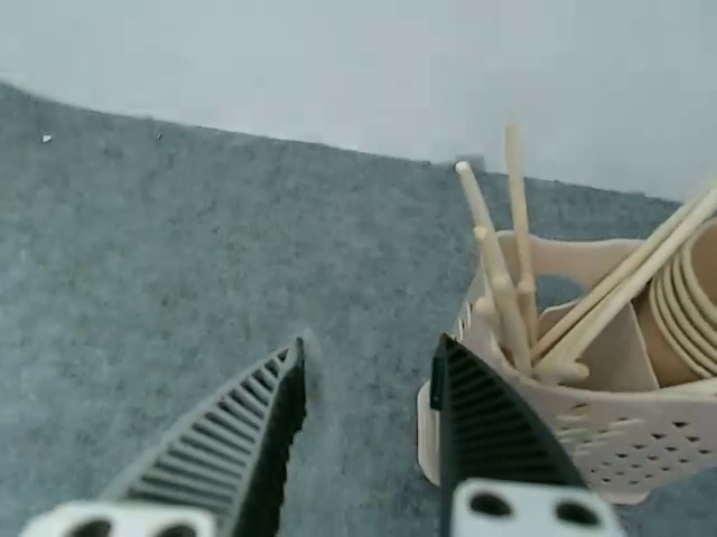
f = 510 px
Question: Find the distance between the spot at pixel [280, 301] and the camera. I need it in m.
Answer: Depth: 0.371 meters.

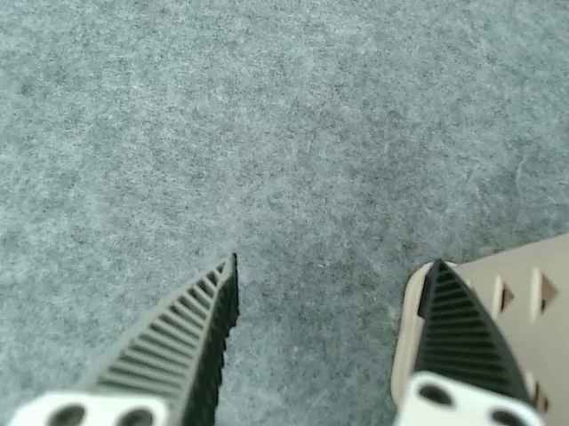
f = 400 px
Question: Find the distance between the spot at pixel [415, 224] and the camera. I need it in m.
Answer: Depth: 0.203 meters.

